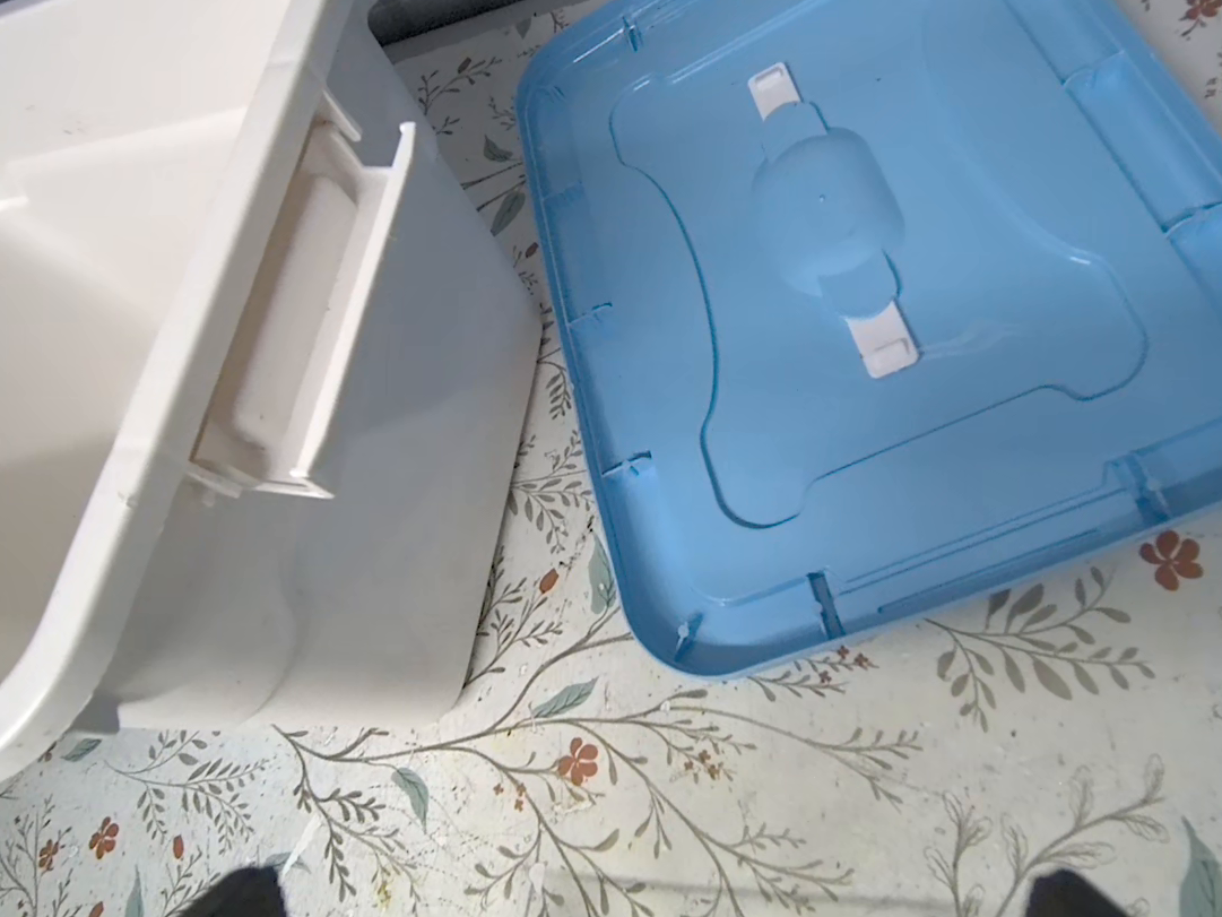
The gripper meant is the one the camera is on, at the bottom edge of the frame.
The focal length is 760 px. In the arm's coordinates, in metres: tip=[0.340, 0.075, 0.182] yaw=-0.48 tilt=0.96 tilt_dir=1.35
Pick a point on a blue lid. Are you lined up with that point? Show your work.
Blue lid: at (954, 323)
Going straight down, the gripper lands at: (833, 880)
Error right in the picture: about 0.066 m
Error up in the picture: about 0.174 m
Picture right, in the arm's axes = (cos(yaw), sin(yaw)) = (cos(-0.48), sin(-0.48)) = (0.887, -0.462)
Picture up, in the arm's axes = (-sin(yaw), cos(yaw)) = (0.462, 0.887)
Move = error right * picture right + error up * picture up = 0.066 * (0.887, -0.462) + 0.174 * (0.462, 0.887) = (0.139, 0.124) m
Target = tip + move = (0.340, 0.075) + (0.139, 0.124) = (0.479, 0.199) m
Length of the move = sqrt(0.139^2 + 0.124^2) = 0.186 m
Lined up (within 0.02 m)? 0.186 >= 0.02, so no
